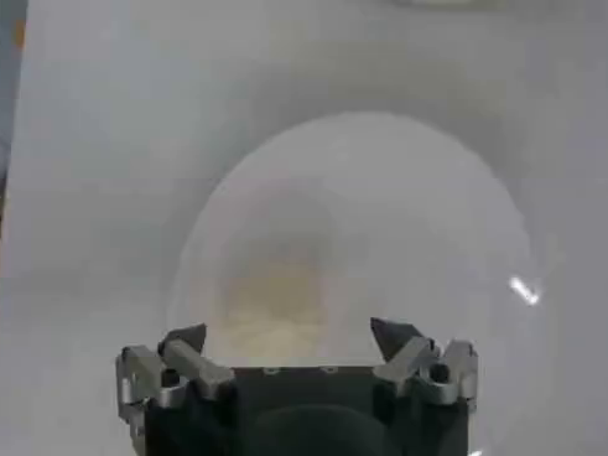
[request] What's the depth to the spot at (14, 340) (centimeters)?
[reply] 26.7 cm
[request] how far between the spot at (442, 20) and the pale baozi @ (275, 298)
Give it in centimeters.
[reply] 28.6 cm
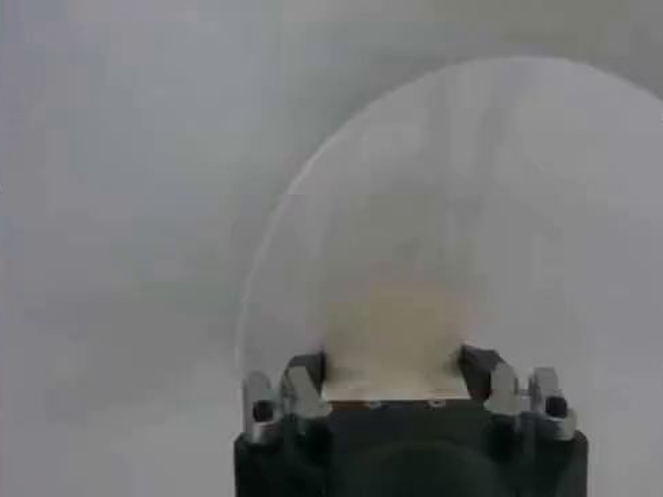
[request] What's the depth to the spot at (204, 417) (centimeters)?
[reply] 23.3 cm
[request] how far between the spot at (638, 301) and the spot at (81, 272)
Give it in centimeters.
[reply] 30.9 cm
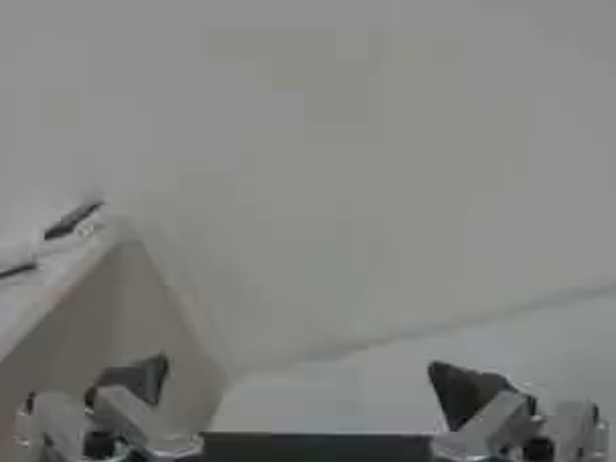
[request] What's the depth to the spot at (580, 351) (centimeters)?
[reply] 59.9 cm
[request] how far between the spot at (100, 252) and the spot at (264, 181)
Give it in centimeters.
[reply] 17.9 cm
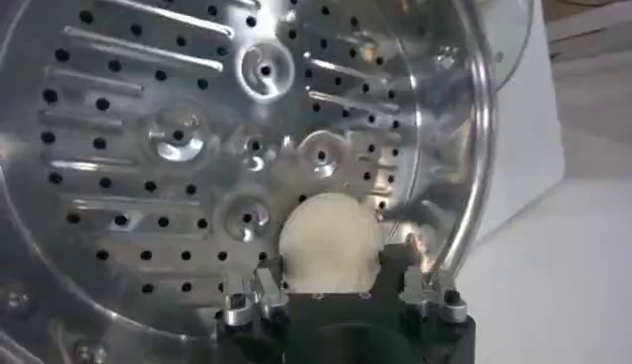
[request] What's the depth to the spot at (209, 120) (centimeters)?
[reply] 21.1 cm
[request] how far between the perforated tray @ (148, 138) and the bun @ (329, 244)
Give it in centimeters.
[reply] 13.2 cm
